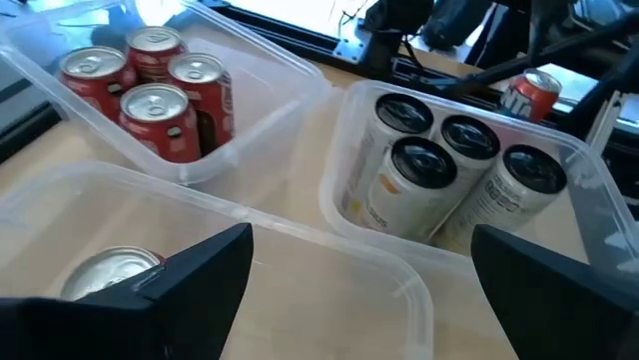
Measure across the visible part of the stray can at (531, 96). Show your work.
True size: about 7.1 cm
Endpoints: (508, 84), (551, 107)
Apparent size = sqrt((551 - 508)^2 + (107 - 84)^2) = 49 px
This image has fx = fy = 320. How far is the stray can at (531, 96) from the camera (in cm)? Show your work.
Depth = focal length * true size / apparent size = 320 * 7.1 / 49 = 46.4 cm
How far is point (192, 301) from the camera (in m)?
0.070
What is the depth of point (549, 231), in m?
0.460
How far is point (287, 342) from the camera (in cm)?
30.6
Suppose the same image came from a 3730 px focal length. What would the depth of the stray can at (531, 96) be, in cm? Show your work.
Depth = focal length * true size / apparent size = 3730 * 7.1 / 49 = 540.5 cm
